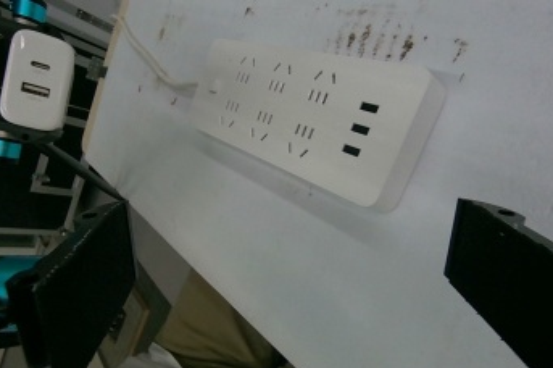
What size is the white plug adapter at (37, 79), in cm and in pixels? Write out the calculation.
Physical size: about 4.5 cm
Edge pixels: (28, 126), (46, 35)
Apparent size = sqrt((46 - 28)^2 + (126 - 35)^2) = 93 px
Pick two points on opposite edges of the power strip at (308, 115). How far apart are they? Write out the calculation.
Physical size: about 8.4 cm
Edge pixels: (284, 169), (336, 56)
Apparent size = sqrt((336 - 284)^2 + (169 - 56)^2) = 124 px
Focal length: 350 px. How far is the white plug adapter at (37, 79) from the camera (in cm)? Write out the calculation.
Distance from the camera = focal length * physical size / apparent size = 350 * 4.5 / 93 = 16.9 cm
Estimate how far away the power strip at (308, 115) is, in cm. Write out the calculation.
Distance from the camera = focal length * physical size / apparent size = 350 * 8.4 / 124 = 23.7 cm
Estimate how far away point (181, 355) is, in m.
0.547
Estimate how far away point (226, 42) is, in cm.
32.0
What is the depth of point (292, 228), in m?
0.278
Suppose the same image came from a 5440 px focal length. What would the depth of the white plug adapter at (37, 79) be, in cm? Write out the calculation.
Distance from the camera = focal length * physical size / apparent size = 5440 * 4.5 / 93 = 263.2 cm
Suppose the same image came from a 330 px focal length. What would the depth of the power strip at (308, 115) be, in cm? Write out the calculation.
Distance from the camera = focal length * physical size / apparent size = 330 * 8.4 / 124 = 22.4 cm
